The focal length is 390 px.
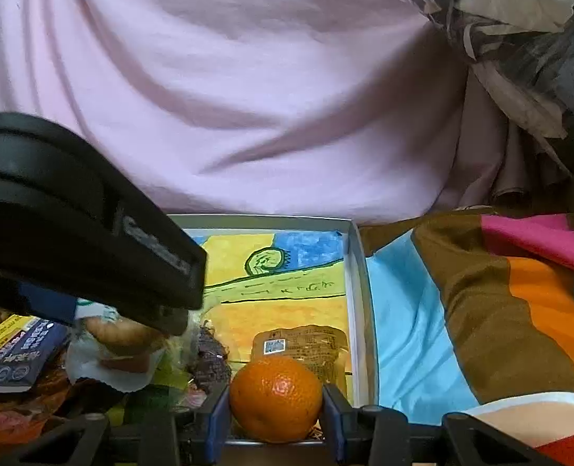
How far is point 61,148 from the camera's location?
0.059 m

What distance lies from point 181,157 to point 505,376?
0.398 metres

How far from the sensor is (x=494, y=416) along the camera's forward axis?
0.527 feet

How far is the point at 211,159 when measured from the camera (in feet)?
1.466

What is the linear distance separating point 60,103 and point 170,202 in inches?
8.94

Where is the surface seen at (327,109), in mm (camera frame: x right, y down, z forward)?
(49, -149, 451)

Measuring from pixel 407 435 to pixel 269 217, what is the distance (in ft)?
1.006

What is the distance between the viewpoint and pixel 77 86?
44.2 cm

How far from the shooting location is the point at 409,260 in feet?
0.998

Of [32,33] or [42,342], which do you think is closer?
[42,342]

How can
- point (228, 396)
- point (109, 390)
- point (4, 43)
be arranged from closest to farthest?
point (228, 396) < point (109, 390) < point (4, 43)

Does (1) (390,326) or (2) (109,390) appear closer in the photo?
(2) (109,390)

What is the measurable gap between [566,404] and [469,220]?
0.601 feet

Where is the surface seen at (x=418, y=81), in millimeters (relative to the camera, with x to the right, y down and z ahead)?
(174, -208, 474)

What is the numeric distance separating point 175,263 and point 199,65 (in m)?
0.430

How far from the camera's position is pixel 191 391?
8.00 inches

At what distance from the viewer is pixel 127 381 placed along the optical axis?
0.180 m

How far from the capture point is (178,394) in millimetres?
203

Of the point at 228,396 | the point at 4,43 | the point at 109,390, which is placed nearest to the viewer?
the point at 228,396

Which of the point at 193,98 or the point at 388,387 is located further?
the point at 193,98

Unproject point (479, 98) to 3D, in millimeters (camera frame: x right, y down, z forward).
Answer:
(258, -192, 463)

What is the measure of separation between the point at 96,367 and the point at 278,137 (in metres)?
0.340

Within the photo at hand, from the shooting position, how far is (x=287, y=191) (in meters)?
0.441
